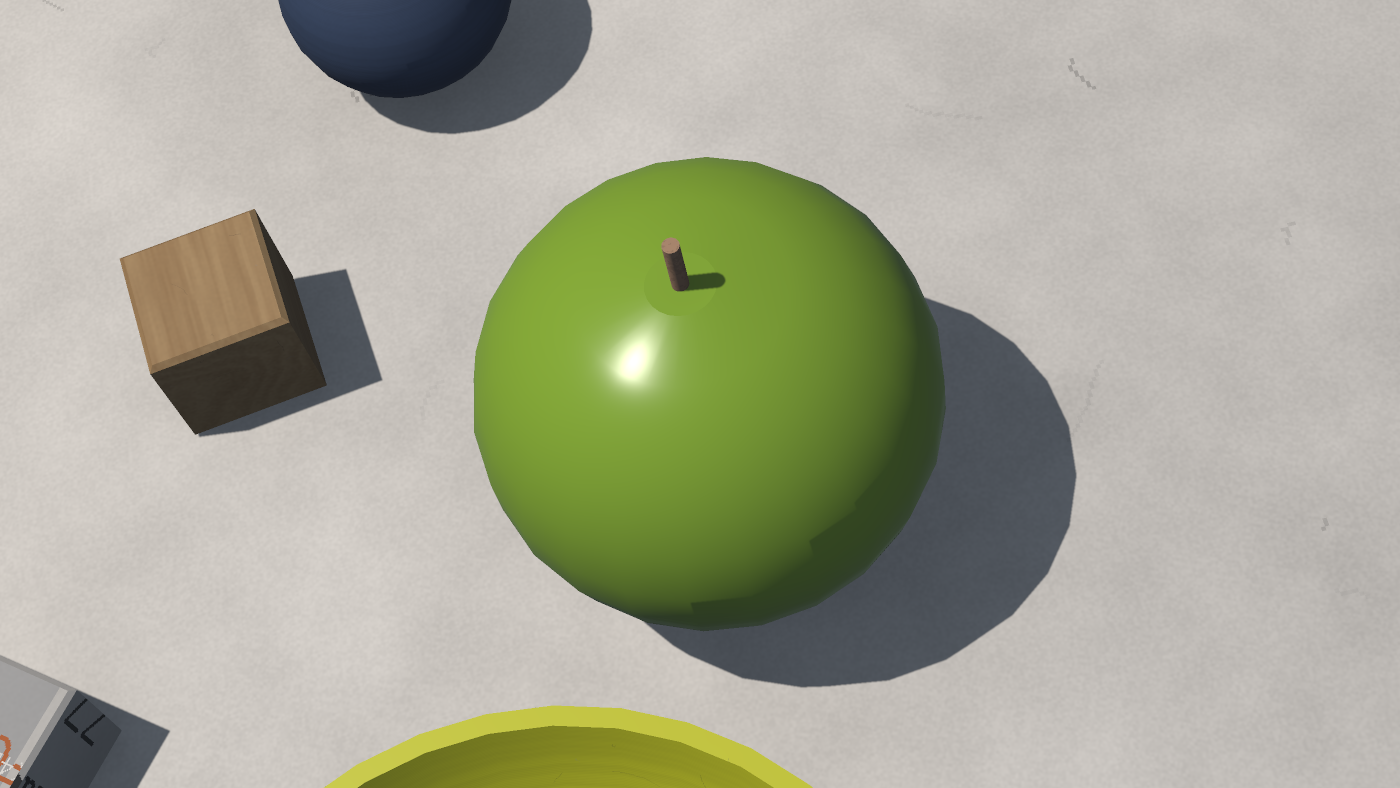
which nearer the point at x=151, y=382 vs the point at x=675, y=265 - The point at x=675, y=265
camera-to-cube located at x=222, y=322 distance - 354 mm
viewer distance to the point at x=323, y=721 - 345 mm
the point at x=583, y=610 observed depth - 349 mm
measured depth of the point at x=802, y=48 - 395 mm
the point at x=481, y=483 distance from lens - 362 mm
